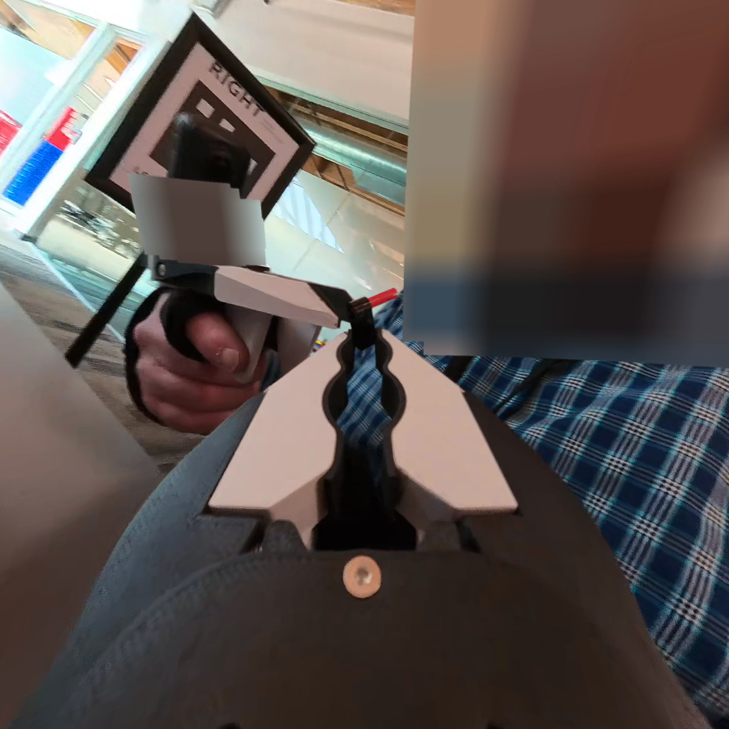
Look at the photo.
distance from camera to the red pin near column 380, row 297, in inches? Roughly 5.7 inches from the viewpoint.
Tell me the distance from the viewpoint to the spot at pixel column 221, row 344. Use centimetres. 15.6 centimetres, roughly.
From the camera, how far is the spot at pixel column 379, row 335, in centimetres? Roughly 12.6 centimetres from the viewpoint.
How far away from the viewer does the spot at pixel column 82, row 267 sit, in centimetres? Estimated at 336.3 centimetres.
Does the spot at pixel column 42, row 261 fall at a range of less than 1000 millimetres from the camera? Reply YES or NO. NO.
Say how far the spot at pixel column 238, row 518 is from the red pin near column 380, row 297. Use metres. 0.109 metres or so.
